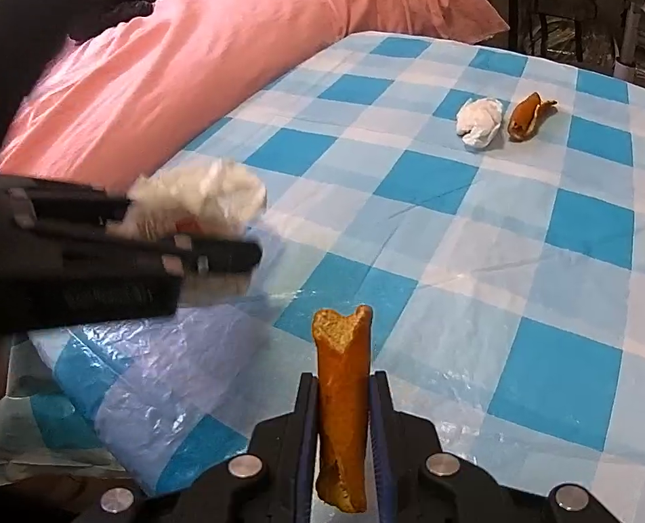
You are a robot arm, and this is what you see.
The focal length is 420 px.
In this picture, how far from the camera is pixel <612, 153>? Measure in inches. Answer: I'd estimate 10.1in.
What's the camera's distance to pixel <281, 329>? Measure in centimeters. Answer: It's roughly 20.9cm from the lens.
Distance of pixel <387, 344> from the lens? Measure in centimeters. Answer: It's about 19.3cm away.
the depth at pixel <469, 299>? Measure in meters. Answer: Pixel <469, 299> sits about 0.201m away.
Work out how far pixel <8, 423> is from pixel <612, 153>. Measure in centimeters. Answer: Around 54.1cm.
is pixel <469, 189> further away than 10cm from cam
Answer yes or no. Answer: Yes
